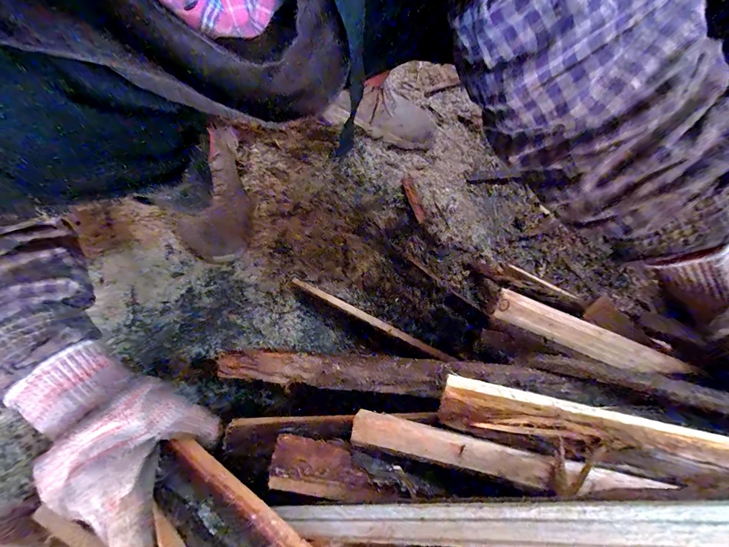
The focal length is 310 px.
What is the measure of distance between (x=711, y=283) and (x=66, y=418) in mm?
446

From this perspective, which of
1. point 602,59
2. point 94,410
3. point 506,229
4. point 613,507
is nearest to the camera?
point 613,507

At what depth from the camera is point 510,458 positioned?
0.609 ft

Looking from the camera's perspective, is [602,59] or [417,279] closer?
[602,59]

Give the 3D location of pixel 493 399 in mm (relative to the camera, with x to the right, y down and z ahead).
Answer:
(80, 77, 194)

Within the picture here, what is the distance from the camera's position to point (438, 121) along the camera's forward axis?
530 millimetres

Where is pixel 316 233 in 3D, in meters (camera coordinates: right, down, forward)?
(-0.063, -0.053, 0.412)

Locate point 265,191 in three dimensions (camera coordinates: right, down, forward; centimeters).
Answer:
(-13.3, -11.1, 42.4)

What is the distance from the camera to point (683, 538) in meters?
0.120

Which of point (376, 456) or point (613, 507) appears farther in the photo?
point (376, 456)

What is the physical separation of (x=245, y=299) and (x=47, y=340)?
0.578ft

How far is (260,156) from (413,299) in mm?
287

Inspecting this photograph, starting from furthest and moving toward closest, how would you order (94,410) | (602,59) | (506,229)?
(506,229) → (94,410) → (602,59)

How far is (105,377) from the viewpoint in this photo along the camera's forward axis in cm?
22.4

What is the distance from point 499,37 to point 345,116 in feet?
1.132

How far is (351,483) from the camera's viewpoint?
0.658ft

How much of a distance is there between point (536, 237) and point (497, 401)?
12.82 inches

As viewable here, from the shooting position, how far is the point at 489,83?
0.194 meters

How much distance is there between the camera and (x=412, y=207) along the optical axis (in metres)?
0.438

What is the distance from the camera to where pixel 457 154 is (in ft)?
1.679

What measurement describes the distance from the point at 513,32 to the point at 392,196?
11.05 inches

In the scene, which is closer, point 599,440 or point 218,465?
point 599,440

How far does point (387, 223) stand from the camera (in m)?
0.429
